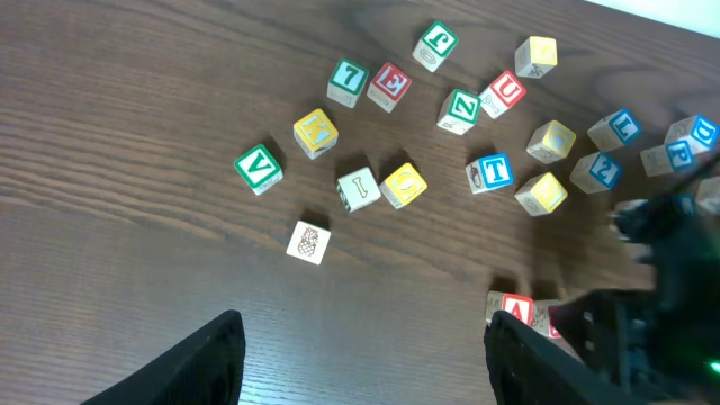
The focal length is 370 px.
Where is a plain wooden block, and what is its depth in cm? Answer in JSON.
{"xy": [551, 144], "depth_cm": 36.2}
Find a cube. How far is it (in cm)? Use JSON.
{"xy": [259, 168], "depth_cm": 31.4}
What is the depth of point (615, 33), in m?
0.43
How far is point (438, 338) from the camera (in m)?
0.35
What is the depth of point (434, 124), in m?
0.38
